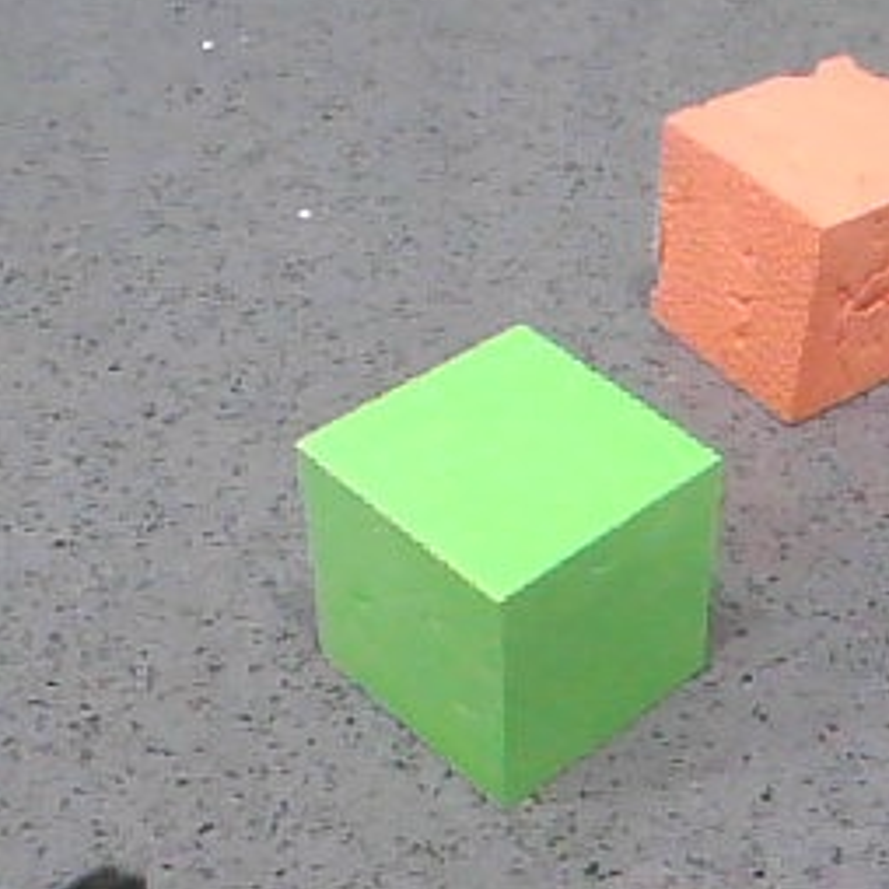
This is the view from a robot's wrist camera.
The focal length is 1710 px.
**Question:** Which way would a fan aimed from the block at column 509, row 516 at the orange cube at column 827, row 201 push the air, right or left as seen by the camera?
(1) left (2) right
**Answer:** 2

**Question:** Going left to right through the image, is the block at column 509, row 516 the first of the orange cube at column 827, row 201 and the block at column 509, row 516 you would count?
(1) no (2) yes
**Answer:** 2

